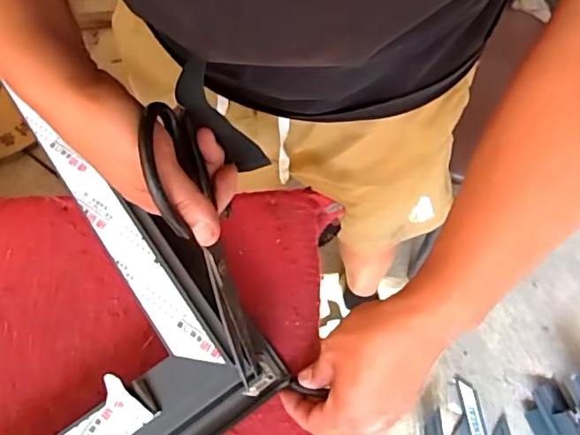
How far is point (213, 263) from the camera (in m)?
0.390
